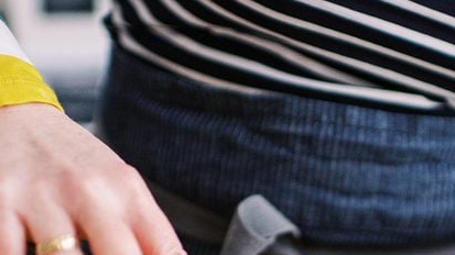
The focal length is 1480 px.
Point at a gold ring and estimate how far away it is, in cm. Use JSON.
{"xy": [57, 244], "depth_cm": 75.6}
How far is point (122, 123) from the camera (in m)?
1.05
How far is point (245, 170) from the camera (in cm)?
99.9
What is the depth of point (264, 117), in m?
0.99
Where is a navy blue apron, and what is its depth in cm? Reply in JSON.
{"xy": [332, 217], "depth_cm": 100.3}
